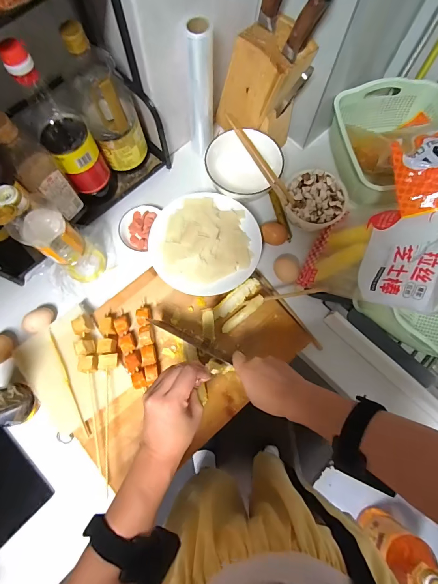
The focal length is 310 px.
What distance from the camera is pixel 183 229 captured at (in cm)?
59.3

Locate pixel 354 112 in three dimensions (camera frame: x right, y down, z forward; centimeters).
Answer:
(31.9, -42.5, 74.1)

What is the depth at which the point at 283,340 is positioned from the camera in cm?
57.5

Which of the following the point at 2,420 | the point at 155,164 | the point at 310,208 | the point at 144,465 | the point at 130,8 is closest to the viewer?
the point at 144,465

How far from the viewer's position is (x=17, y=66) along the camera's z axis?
1.292 feet

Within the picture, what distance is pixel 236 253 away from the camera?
1.902 feet

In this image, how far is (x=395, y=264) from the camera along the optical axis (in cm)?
49.5

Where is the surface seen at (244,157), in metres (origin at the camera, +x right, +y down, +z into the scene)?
(0.053, -0.278, 0.647)

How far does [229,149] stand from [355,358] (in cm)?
47.7

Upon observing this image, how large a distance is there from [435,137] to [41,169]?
2.083ft

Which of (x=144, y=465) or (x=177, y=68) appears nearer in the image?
(x=144, y=465)

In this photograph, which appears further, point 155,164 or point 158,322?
point 155,164

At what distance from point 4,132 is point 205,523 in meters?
0.591

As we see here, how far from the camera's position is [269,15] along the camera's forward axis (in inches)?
18.77

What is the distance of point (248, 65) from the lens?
52.8 cm

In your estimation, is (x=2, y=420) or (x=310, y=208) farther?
(x=310, y=208)

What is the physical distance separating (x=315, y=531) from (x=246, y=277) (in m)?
0.382

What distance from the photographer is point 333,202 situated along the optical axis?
0.592m

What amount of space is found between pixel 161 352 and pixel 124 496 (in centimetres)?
25.7

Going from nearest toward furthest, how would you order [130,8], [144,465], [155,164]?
[144,465] < [130,8] < [155,164]

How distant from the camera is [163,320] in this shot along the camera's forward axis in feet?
1.897

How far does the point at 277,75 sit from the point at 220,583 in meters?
0.690

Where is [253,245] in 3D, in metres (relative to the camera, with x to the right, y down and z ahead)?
(0.066, -0.088, 0.591)
